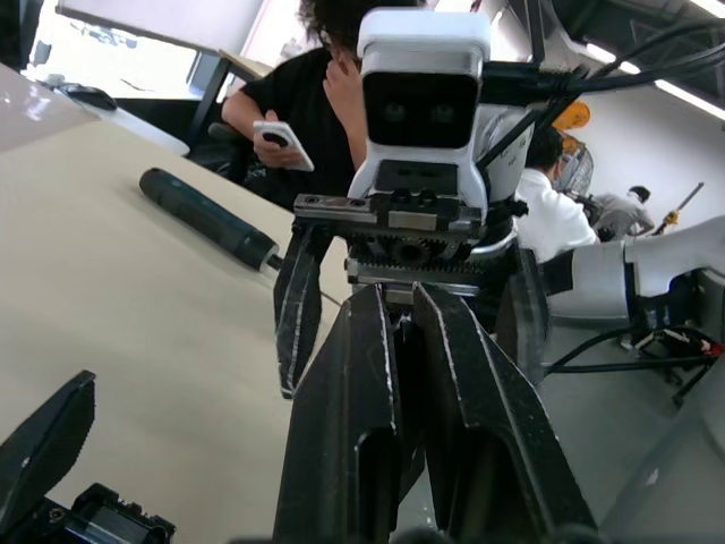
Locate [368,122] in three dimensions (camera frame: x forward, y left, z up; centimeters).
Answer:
(16.9, -0.2, 5.4)

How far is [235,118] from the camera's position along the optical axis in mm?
1181

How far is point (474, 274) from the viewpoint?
0.186 m

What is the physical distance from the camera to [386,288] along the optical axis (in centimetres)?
18.5

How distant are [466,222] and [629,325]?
19.7 centimetres

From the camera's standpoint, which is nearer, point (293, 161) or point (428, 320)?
point (428, 320)

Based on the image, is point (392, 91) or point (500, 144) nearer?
point (392, 91)

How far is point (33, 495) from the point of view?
10.7cm

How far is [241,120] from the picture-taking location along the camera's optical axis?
117.2 cm

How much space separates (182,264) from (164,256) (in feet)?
0.057

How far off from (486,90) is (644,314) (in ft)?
0.684

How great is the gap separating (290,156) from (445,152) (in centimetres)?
79.3

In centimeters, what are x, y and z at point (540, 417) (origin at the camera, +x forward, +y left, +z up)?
(6.1, -2.4, -2.1)

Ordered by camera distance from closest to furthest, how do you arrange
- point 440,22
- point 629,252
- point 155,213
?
point 440,22
point 629,252
point 155,213

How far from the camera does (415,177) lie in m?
0.177

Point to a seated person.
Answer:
(283, 103)

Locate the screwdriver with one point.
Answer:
(210, 214)

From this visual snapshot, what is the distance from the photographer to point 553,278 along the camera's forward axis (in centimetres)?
34.4

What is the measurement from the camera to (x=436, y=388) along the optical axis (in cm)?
6.7
